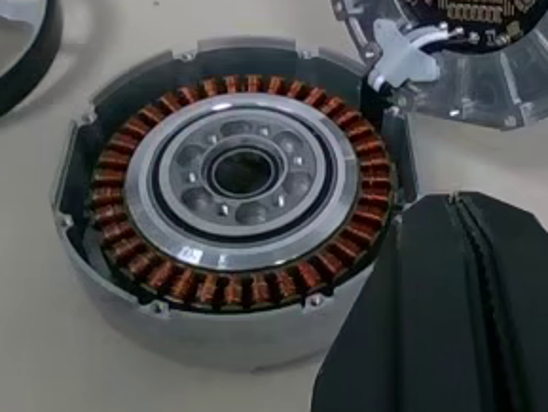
how far between the point at (0, 103) and the point at (258, 297)
In centimetres, please.

Around 11.3cm.

how far between the point at (467, 69) and the point at (315, 80)
In centimetres, please.

Around 4.9cm.

how far between the point at (268, 242) and the point at (321, 388)
In centimetres, please.

Around 11.5cm.

Let me know the depth of the point at (467, 69). In centimetres, please.

Around 18.4cm.

